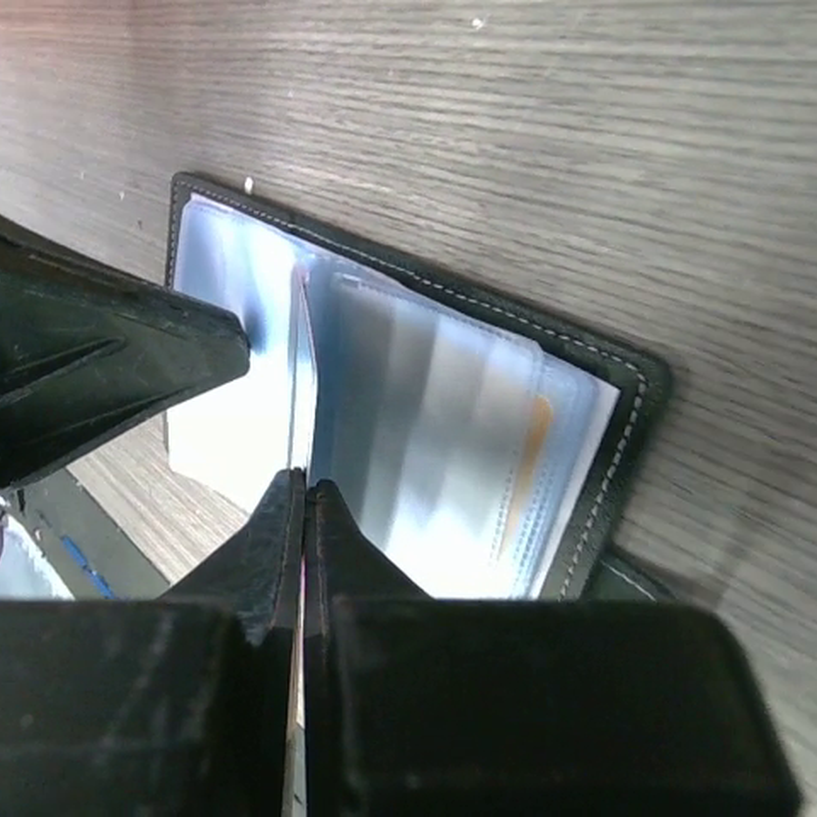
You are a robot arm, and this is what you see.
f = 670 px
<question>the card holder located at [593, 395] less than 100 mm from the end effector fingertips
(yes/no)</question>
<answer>yes</answer>
